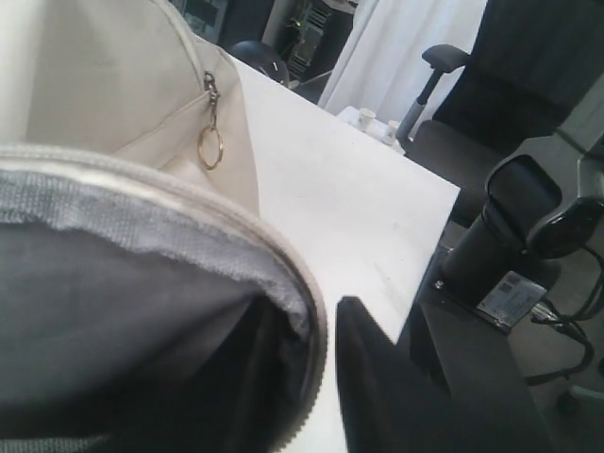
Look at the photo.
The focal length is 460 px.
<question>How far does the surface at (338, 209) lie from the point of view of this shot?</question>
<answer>approximately 1.8 ft</answer>
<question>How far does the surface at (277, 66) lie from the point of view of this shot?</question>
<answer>approximately 5.5 ft</answer>
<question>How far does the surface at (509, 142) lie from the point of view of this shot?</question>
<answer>approximately 4.7 ft</answer>
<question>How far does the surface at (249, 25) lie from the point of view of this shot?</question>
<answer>approximately 7.0 ft</answer>
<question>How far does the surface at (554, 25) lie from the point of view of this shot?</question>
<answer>approximately 4.3 ft</answer>
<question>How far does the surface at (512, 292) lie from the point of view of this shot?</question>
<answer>approximately 1.6 ft</answer>
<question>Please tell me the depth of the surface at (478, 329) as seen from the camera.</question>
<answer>approximately 1.5 ft</answer>
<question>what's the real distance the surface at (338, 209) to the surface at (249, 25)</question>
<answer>approximately 6.0 ft</answer>
